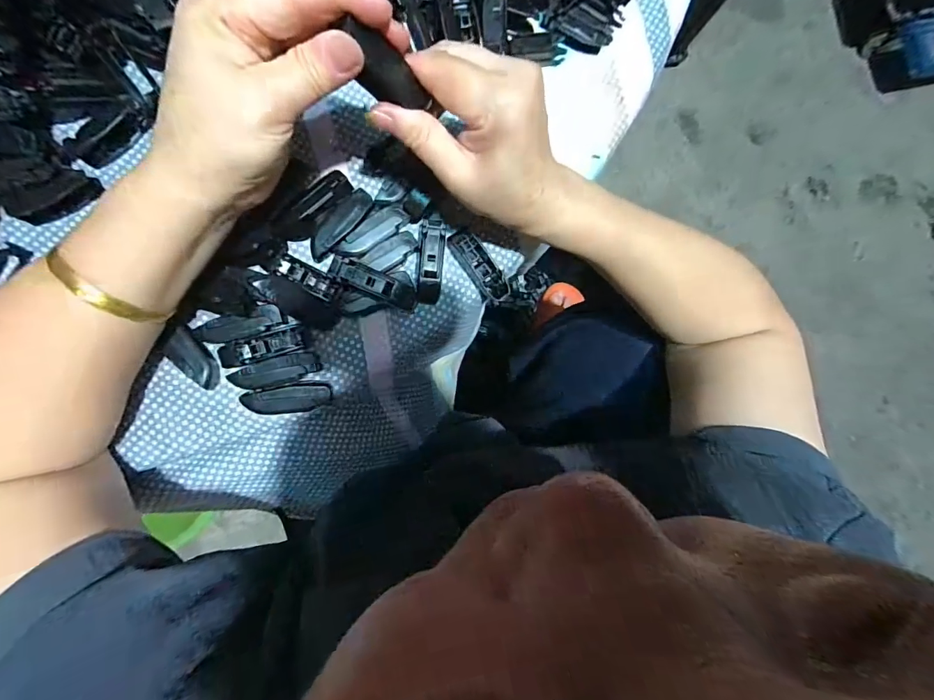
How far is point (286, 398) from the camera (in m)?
0.268
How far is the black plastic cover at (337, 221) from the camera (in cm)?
27.1
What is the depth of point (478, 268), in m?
0.287
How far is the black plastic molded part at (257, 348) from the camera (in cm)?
27.2
